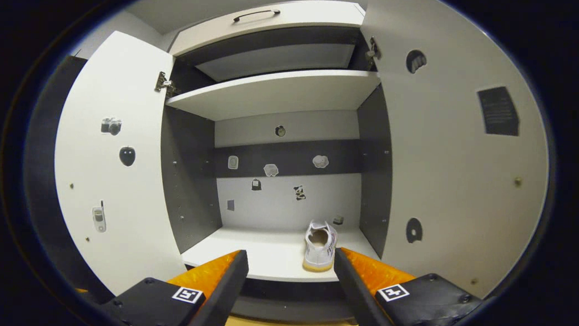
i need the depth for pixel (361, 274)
3.4 inches
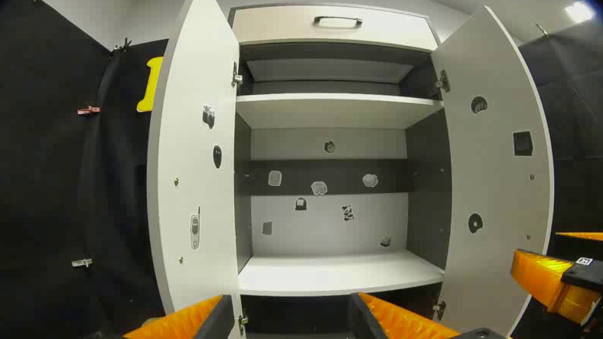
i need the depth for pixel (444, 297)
15.8 inches
